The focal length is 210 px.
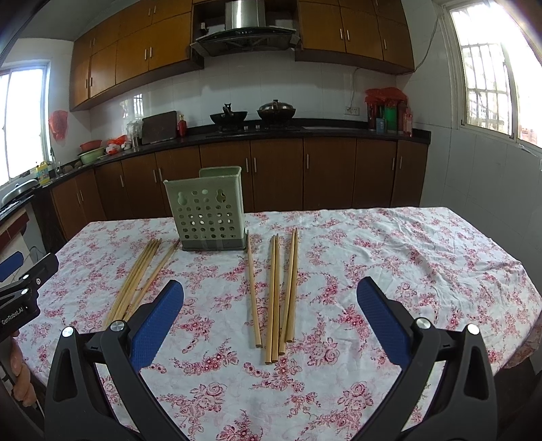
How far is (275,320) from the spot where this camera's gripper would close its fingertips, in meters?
0.133

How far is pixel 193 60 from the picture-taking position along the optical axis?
4.185 feet

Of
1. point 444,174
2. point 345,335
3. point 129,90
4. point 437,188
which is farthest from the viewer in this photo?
point 129,90

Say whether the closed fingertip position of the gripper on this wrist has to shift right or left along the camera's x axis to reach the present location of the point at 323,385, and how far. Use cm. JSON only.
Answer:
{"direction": "right", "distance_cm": 5.1}

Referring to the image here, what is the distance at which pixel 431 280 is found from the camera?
0.256 m

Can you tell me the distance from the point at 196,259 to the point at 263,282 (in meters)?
0.135

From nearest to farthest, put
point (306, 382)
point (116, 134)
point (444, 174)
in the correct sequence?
point (306, 382) → point (444, 174) → point (116, 134)

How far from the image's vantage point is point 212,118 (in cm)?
148.6

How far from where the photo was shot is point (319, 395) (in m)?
0.145

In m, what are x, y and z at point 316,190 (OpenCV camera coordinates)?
(0.347, -0.221, 1.535)

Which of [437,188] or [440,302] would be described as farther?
[437,188]

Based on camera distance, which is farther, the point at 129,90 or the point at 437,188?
the point at 129,90

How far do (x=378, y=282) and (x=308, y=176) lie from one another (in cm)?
128.4

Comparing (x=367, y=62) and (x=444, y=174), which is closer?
(x=444, y=174)

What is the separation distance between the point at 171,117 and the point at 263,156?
3.573 feet

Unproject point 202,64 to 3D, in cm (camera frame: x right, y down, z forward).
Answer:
(-63.4, -144.5, 147.1)

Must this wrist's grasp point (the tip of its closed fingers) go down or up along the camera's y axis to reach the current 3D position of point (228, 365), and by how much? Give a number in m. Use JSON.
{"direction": "down", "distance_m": 0.117}

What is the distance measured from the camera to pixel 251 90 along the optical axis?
1659mm

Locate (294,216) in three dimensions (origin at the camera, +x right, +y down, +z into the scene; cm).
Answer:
(5.6, -0.8, 48.3)

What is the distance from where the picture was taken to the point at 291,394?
14.8cm

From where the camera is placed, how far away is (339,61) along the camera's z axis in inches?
56.89

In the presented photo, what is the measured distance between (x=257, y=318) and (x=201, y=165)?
1387 millimetres

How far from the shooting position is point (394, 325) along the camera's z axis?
67 millimetres

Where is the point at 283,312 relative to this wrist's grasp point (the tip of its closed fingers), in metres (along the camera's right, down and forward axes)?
(0.015, 0.080, 0.118)

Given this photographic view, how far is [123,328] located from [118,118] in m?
2.581

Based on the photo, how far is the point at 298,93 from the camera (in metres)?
1.682

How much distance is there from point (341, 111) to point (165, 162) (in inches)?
64.69
